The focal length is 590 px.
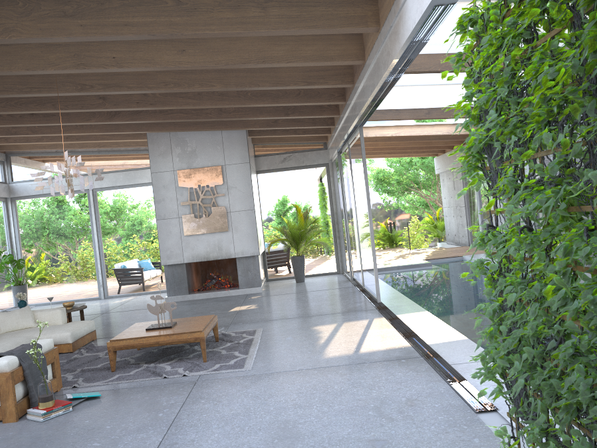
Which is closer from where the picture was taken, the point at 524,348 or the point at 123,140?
the point at 524,348

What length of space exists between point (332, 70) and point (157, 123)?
4.74 meters

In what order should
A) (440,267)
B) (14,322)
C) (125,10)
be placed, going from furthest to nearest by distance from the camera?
(440,267) → (14,322) → (125,10)

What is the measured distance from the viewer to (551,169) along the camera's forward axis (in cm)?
217

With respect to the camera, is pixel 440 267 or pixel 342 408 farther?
pixel 440 267

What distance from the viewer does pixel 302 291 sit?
11.5m

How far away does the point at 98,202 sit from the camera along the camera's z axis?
14.2 metres

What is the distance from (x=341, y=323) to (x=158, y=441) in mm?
3980

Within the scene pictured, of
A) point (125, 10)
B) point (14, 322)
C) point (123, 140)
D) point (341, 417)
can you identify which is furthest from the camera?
point (123, 140)

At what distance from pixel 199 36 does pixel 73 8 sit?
3.97ft

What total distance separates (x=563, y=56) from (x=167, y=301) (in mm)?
11054

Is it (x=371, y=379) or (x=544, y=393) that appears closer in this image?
(x=544, y=393)

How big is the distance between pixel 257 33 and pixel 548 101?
392 cm

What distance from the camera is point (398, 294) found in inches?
386

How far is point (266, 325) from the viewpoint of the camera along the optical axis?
820 centimetres

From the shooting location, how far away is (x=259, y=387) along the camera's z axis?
5.13m

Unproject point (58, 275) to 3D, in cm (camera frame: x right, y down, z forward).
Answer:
(-582, 126, 1420)

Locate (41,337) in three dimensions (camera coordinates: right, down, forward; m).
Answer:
(-3.33, 1.47, 7.57)

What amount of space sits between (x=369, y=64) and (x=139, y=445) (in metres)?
4.50

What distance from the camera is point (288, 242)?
1367cm

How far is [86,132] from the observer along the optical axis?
450 inches

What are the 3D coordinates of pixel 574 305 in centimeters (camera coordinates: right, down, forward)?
(95, 28, 204)

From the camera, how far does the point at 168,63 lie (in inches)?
266
